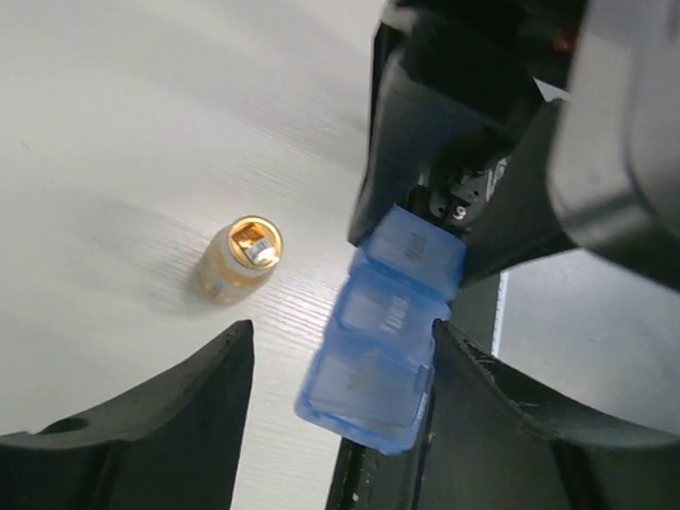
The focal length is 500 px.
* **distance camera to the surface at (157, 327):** 38.4 centimeters
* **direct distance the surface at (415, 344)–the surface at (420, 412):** 2.4 centimeters
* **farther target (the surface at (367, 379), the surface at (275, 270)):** the surface at (275, 270)
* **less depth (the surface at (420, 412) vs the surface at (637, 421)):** the surface at (420, 412)
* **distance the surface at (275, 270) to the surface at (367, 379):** 28.3 centimeters
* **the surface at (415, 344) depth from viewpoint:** 17.6 centimeters
